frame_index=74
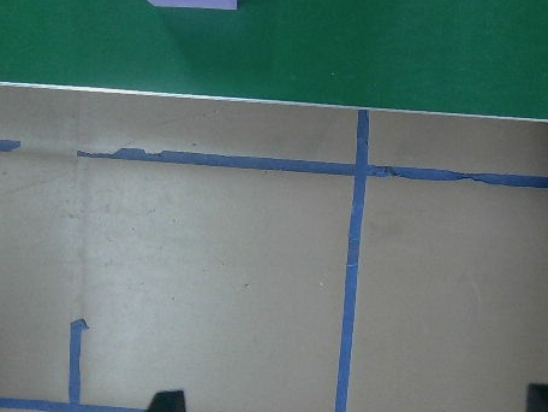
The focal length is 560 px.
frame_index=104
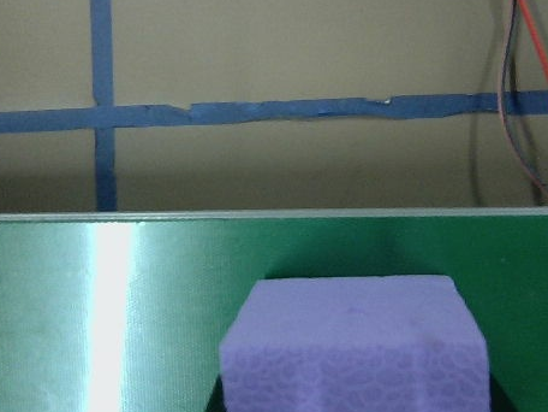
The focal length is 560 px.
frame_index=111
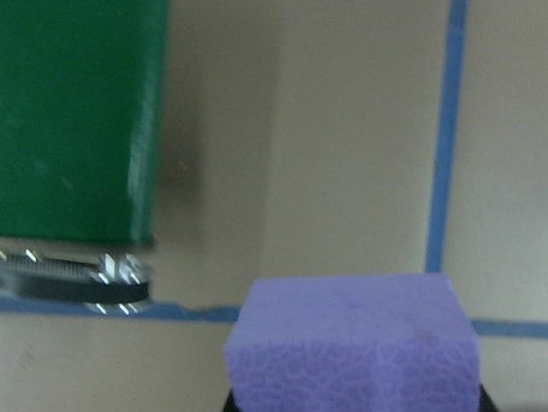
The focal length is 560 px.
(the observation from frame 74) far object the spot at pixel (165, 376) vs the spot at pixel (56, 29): The spot at pixel (165, 376)
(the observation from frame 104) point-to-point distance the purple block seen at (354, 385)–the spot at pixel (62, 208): 19 cm
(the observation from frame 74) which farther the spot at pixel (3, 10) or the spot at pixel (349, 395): The spot at pixel (349, 395)
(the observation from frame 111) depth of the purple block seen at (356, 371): 12 cm
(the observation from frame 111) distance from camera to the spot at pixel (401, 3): 29 cm
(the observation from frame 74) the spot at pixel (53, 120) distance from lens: 51 cm
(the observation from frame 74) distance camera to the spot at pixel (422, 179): 48 cm
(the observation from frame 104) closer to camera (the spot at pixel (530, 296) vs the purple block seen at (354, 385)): The purple block seen at (354, 385)
